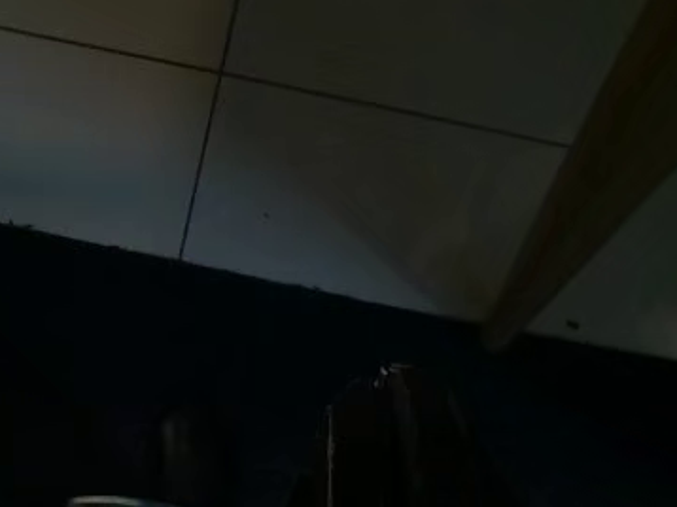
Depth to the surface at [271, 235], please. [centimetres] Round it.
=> It's about 66 cm away.
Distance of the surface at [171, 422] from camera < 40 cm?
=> No.
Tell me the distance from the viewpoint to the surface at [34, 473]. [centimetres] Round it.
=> The depth is 60 cm.
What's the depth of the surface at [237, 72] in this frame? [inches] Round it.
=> 27 in, roughly.
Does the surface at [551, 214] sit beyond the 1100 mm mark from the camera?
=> No.
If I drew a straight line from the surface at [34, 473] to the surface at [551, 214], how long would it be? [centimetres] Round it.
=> About 44 cm, straight-line.
